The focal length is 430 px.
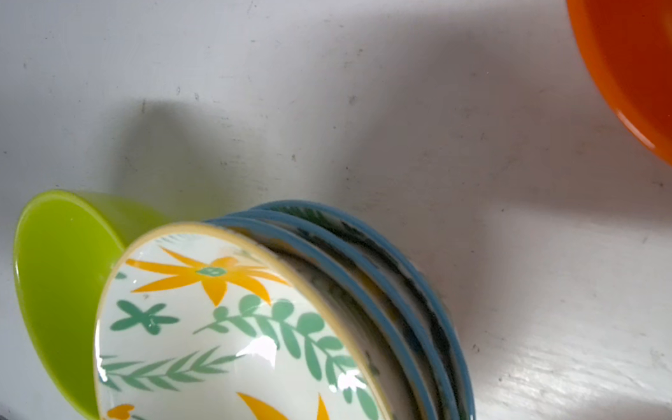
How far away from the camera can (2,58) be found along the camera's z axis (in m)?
0.336

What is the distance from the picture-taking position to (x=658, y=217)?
0.126 metres

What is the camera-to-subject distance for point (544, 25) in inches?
5.53

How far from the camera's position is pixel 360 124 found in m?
0.186

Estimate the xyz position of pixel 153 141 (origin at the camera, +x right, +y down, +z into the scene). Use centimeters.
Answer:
(-9.7, -3.3, 26.3)

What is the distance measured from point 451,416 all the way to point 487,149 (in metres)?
0.093

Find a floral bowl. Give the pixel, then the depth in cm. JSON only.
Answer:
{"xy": [253, 411], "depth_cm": 16.5}

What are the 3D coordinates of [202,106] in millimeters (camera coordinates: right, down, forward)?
(-64, -47, 237)

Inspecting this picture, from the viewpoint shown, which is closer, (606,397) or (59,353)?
(606,397)

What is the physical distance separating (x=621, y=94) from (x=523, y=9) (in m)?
0.070

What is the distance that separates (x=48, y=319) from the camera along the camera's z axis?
25.0cm

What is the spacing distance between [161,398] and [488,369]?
12.5 cm

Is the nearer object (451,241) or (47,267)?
(451,241)

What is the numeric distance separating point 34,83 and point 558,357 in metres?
0.346

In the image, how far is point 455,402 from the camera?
0.105 m

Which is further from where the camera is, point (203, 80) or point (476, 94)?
point (203, 80)

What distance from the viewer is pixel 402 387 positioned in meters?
0.091

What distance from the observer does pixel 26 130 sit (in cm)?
33.5
